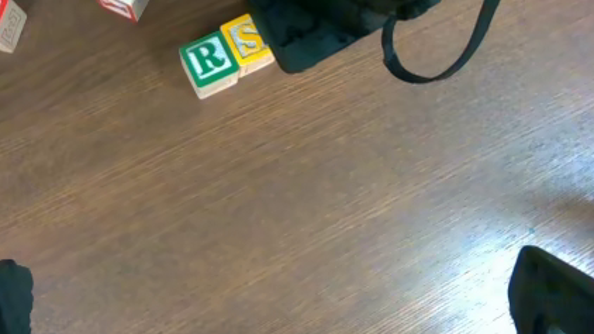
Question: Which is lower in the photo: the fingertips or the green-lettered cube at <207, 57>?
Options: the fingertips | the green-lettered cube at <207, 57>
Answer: the fingertips

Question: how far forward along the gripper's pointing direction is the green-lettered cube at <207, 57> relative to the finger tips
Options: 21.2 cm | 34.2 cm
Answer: 21.2 cm

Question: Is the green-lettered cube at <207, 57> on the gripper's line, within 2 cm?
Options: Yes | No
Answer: No

